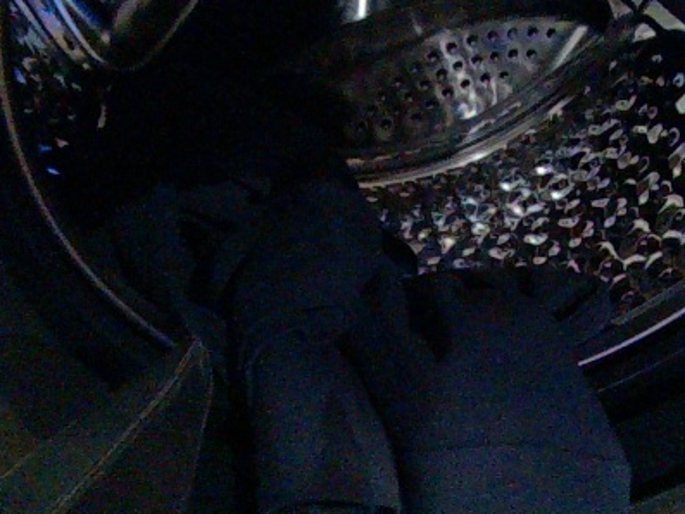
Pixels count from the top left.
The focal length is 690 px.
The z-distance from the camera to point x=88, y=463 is 8 centimetres.
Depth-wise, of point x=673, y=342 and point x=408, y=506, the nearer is point x=408, y=506.
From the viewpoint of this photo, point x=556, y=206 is 56 centimetres away.
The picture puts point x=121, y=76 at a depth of 52 centimetres.
